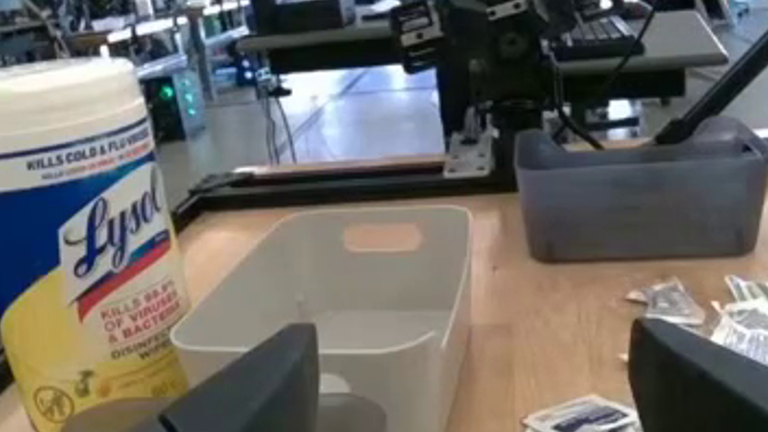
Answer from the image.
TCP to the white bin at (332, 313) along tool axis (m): 0.372
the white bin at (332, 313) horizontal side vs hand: left
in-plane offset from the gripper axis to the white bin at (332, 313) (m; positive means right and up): -0.063, -0.187
